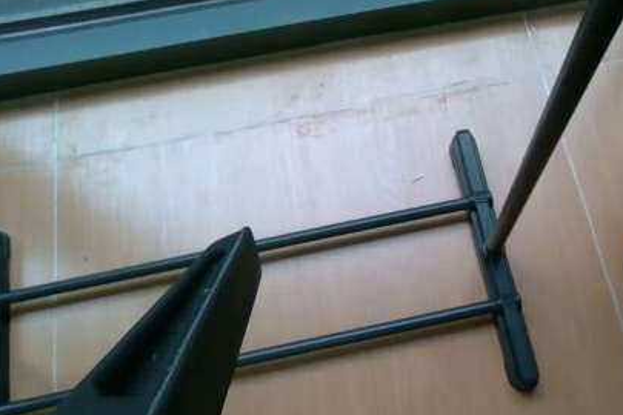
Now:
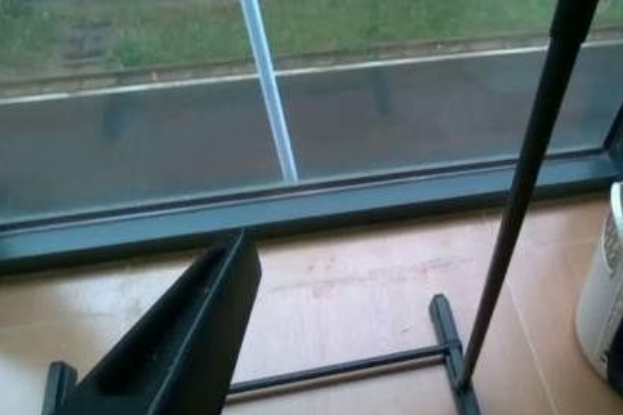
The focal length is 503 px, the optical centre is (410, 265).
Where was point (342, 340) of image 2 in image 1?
[334, 191]
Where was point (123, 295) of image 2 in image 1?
[55, 140]
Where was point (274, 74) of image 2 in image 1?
out of view
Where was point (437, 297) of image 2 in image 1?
[460, 134]
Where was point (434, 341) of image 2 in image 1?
[456, 193]
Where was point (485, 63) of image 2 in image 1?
out of view
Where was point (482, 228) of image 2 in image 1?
[522, 38]
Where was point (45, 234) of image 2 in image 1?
out of view
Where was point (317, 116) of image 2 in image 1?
out of view
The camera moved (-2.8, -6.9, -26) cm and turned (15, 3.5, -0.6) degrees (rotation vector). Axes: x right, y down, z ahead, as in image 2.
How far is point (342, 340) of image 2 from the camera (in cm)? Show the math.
Same point in image 1: (334, 191)
Lens distortion: small
Without the rotation = (334, 191) rotated by (-15, -3.5, 0.6) degrees = (303, 322)
Disparity in x = 303 - 342 = -39 px
Pixels from centre = 303 - 410 = -107 px
Depth = (focal length × move right - pixels from centre × move ahead) / disparity = (503 × (-2.8) - (-107) × (-26)) / (-39) = (-1408.4 - 2782) / (-39) = -4190.4 / (-39) = 107.4 cm
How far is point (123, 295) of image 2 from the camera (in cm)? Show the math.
Same point in image 1: (55, 140)
Lens distortion: small
Without the rotation = (55, 140) rotated by (-15, -3.5, 0.6) degrees = (20, 268)
Disparity in x = 20 - 123 = -103 px
Pixels from centre = 20 - 410 = -390 px
Depth = (focal length × move right - pixels from centre × move ahead) / disparity = (503 × (-2.8) - (-390) × (-26)) / (-103) = (-1408.4 - 10140) / (-103) = -11548.4 / (-103) = 112.1 cm
